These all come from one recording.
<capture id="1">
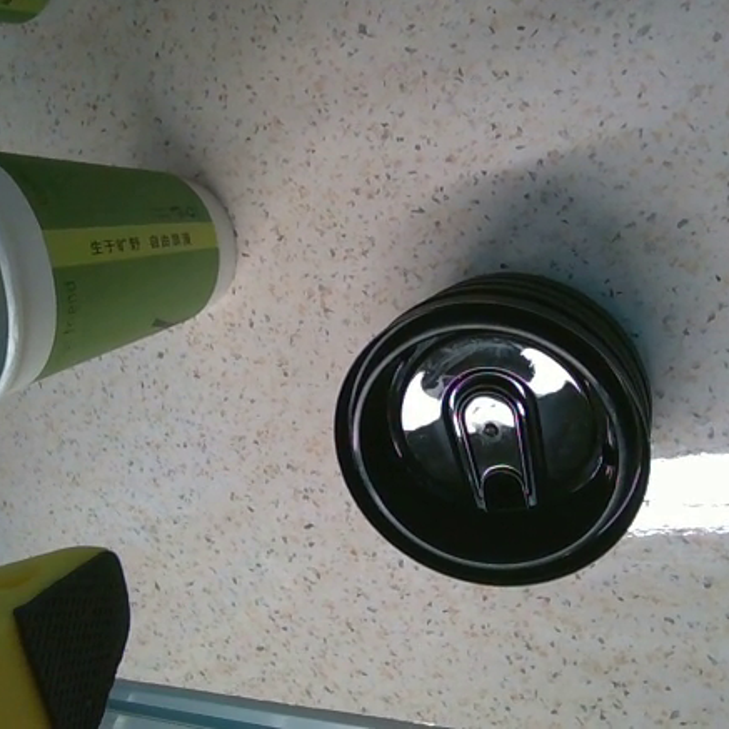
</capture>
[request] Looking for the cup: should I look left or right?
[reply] Left
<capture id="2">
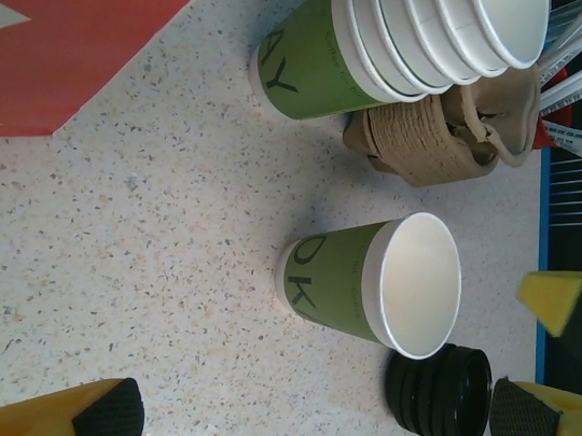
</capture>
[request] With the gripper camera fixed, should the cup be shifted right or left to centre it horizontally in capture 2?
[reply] Left
